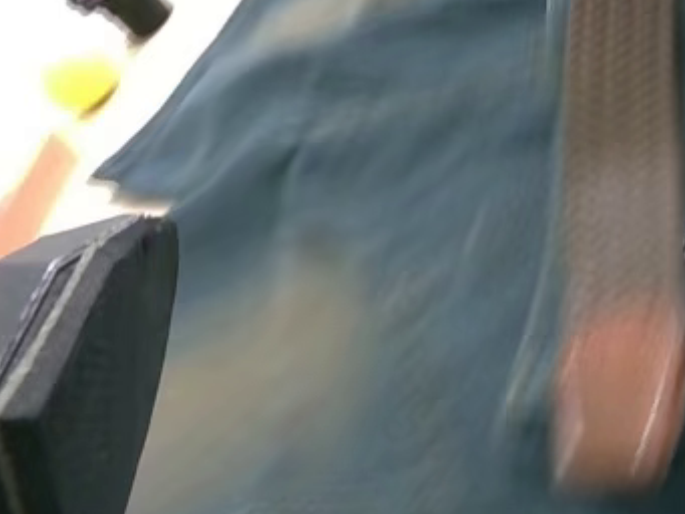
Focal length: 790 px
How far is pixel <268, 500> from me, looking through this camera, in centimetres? That's 27.0 cm.
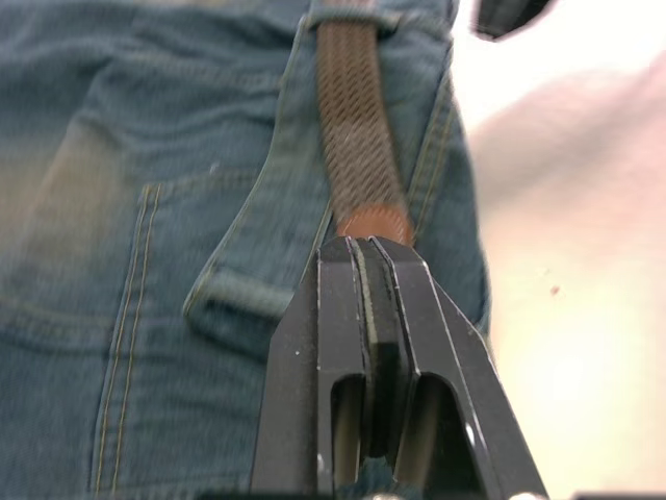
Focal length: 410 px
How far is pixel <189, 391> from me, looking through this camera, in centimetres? That's 16.4 cm.
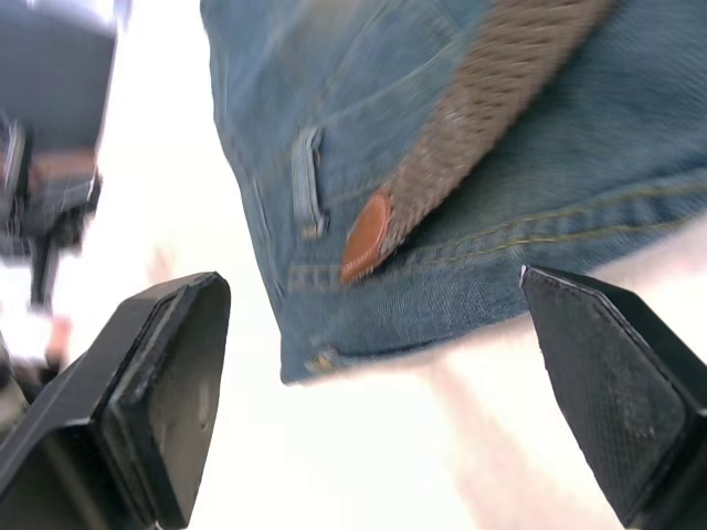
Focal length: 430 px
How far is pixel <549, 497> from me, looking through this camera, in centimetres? That's 13.0 cm.
